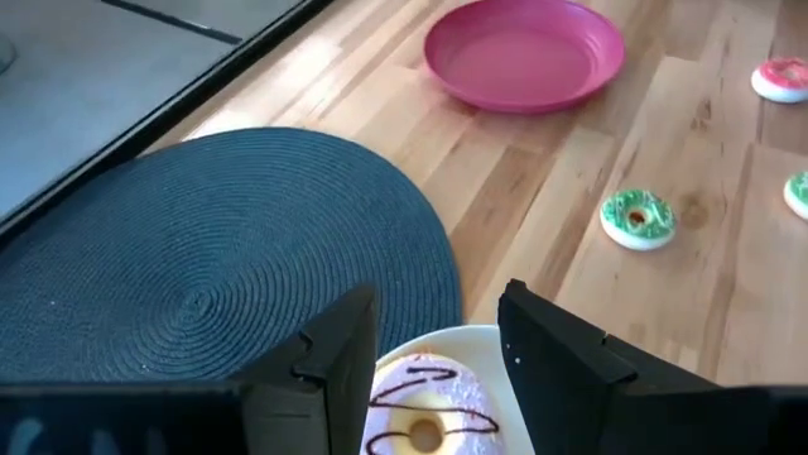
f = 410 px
As seen by the hand camera, should the hand move up or down to line up on the pink-iced donut at (423, 411)?
Down.
Give the depth of the pink-iced donut at (423, 411) relative to the camera.
22.8 cm.
